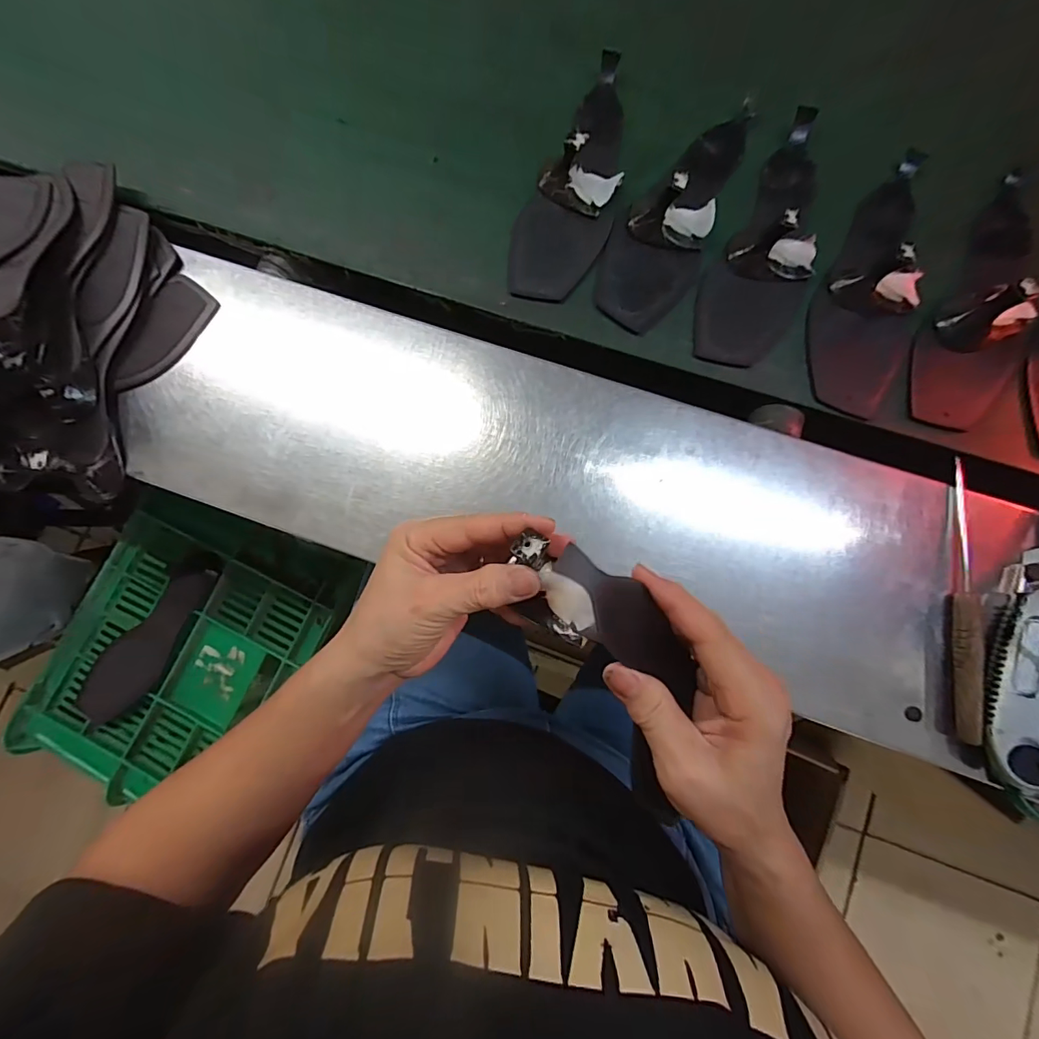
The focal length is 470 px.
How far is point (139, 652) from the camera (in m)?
0.566
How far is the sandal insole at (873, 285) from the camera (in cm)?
37.6
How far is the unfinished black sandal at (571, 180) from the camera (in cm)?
40.0
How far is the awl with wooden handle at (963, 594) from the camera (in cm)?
32.9
